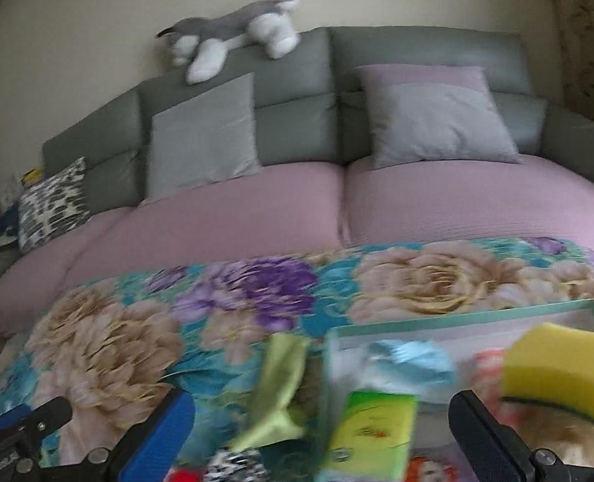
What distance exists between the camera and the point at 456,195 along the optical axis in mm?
533

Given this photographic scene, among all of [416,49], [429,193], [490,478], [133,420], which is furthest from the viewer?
[416,49]

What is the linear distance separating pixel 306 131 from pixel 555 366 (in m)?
0.947

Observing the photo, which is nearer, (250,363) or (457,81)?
(250,363)

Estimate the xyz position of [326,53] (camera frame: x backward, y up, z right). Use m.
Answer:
(-0.962, 0.692, 0.089)

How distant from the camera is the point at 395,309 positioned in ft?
1.015

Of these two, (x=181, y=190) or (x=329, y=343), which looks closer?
(x=329, y=343)

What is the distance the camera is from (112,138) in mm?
1137

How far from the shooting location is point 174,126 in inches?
37.05

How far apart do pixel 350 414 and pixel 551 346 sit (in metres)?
0.144

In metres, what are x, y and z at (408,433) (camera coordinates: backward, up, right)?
(-0.148, -0.114, 0.067)

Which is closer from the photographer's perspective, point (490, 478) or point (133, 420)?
point (490, 478)

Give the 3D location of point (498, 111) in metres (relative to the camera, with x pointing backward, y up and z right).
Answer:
(-0.811, 0.479, 0.655)

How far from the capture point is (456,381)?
0.206 meters

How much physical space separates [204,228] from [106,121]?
101.6cm

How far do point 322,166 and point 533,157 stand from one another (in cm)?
68.3

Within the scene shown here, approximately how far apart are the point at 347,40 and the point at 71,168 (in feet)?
4.104

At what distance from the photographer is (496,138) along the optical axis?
66.7cm

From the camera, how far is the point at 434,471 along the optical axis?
0.477ft

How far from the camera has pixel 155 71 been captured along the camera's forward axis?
1200mm

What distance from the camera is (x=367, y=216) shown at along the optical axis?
0.553 metres

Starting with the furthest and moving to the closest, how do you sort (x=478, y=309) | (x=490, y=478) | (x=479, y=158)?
1. (x=479, y=158)
2. (x=478, y=309)
3. (x=490, y=478)

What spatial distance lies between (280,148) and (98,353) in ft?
2.607
